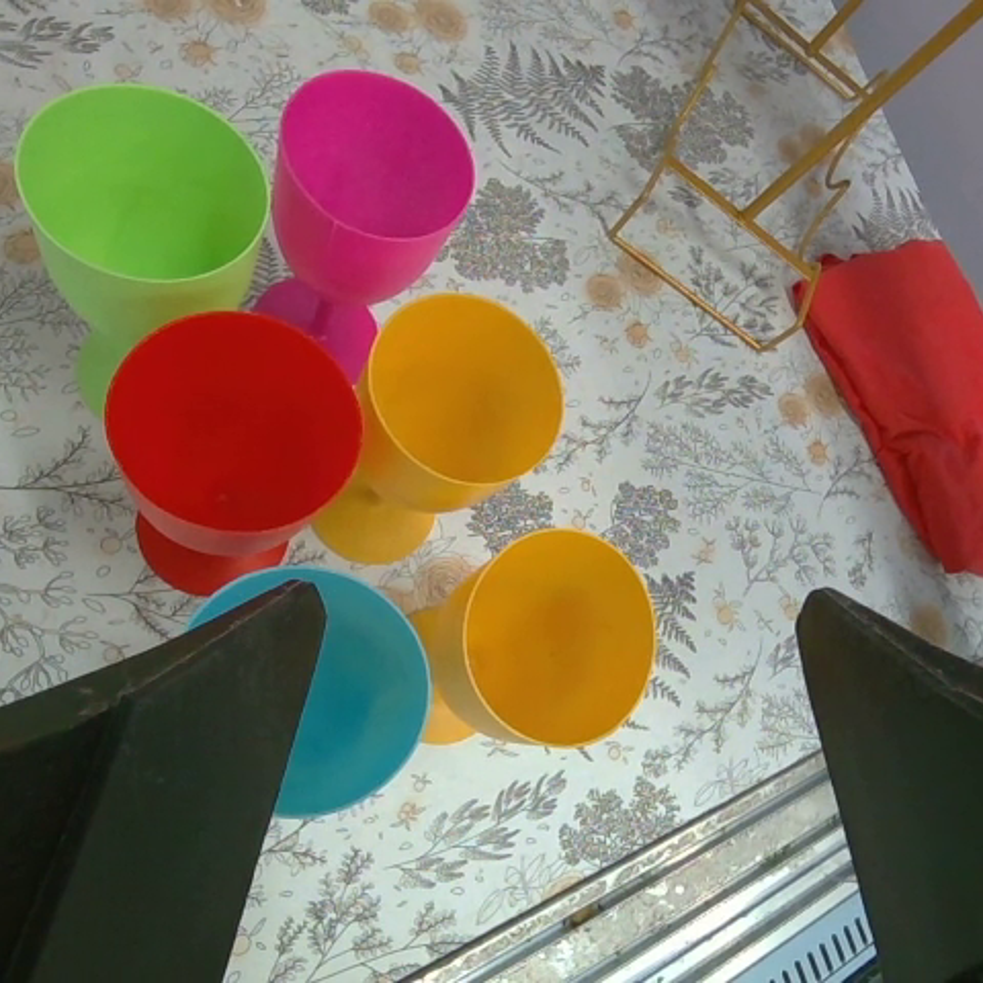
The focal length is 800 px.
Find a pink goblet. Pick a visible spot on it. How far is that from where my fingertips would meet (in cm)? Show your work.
Where the fingertips would meet: pixel (549, 602), depth ≈ 14.9 cm
Pink goblet: pixel (375, 162), depth ≈ 38.2 cm
Ahead = object depth - fingertip depth = 38.2 - 14.9 = 23.3 cm
Right of the fingertips ≈ -9.0 cm
Down from the fingertips ≈ -18.2 cm
Distance = √(ahead² + right² + down²) = √(23.3² + (-9.0)² + (-18.2)²) = 30.9 cm
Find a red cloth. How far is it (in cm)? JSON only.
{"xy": [971, 459], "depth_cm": 65.3}
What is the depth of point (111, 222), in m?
0.343
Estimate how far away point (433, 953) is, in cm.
40.5
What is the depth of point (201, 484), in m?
0.362
